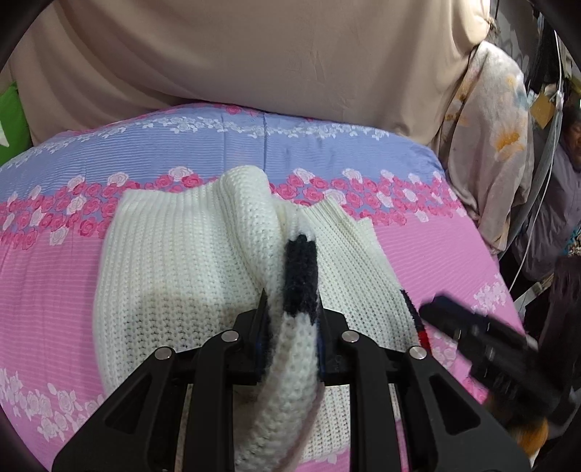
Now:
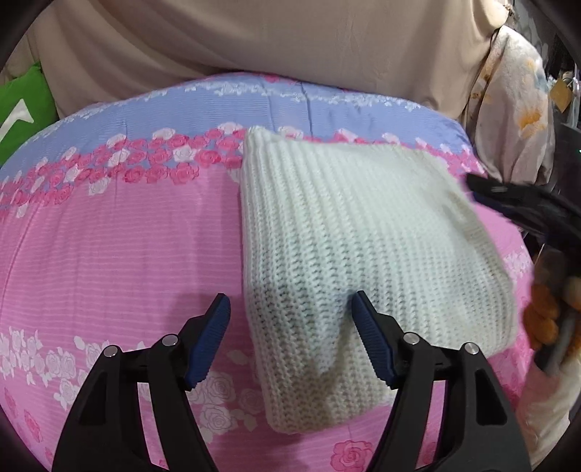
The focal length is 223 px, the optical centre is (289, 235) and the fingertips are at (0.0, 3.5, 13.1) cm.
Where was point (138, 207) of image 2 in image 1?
[90, 265]
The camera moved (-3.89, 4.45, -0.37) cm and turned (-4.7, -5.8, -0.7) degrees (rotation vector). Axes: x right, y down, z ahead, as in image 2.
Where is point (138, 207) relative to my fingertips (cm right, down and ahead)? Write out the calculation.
Same point in image 1: (90, 265)
Lens distortion: too large to triangulate
Estimated depth ≈ 19.5 cm
Right of the camera ≈ -16.0 cm
Down from the camera ≈ -3.0 cm
From the fingertips = (right, down, depth) − fingertips = (-16.0, -3.0, 19.5) − (0.0, 3.5, 13.1) = (-16.0, -6.5, 6.4) cm
Would the fingertips close on that exact spot? no
